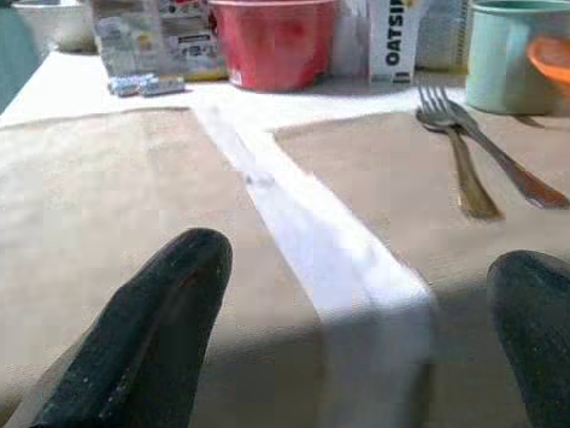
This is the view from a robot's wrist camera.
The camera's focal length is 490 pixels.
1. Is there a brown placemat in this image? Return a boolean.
true
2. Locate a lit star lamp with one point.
can't see any lit star lamp
